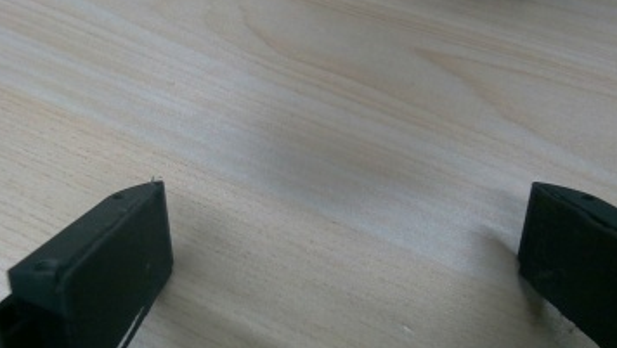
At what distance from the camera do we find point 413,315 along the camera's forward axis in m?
0.093

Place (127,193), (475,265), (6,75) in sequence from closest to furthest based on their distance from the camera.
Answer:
1. (127,193)
2. (475,265)
3. (6,75)

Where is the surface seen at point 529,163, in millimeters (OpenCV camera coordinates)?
(66, -3, 112)

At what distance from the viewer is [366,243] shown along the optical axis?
0.333 ft

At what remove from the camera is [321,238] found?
0.102 meters

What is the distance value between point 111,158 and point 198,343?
0.061 metres

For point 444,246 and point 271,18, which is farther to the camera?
point 271,18

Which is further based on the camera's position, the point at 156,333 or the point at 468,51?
the point at 468,51

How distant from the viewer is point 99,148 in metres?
0.115

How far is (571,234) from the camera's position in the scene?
72 millimetres

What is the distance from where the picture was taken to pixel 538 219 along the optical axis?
3.15 inches

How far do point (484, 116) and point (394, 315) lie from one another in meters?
0.069

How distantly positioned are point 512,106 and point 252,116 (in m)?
0.084

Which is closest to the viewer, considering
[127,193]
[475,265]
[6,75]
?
[127,193]

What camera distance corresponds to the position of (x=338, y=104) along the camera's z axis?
12.2cm

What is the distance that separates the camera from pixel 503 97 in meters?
0.123

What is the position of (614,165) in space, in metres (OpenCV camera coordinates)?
(0.092, -0.003, 0.111)

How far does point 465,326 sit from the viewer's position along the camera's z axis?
0.301ft

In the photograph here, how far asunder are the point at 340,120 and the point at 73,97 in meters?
0.088

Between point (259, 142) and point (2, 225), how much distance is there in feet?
0.244

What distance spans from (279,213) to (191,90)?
5.3 centimetres

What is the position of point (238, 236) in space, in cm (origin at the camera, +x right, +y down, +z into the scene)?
(-1.9, 1.7, 10.2)
